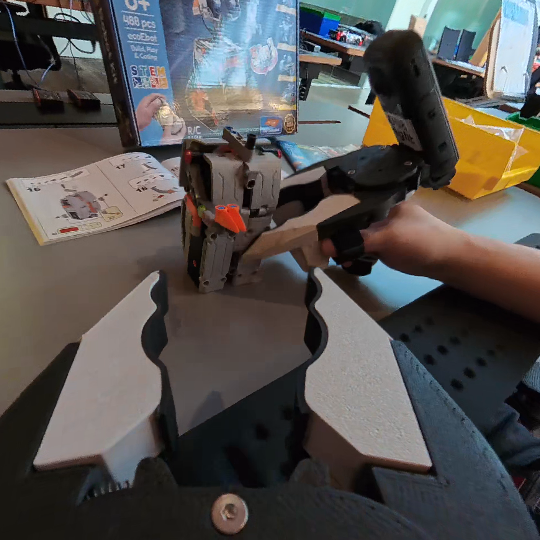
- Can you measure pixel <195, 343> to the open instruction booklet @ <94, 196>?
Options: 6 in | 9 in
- 9 in
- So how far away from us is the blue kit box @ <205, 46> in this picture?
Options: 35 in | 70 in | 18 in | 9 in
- 18 in
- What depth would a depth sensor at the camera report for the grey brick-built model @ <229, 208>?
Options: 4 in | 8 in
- 8 in
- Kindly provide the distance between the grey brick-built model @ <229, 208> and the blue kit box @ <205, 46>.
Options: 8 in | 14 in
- 14 in
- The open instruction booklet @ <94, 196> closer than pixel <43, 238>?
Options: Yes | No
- No
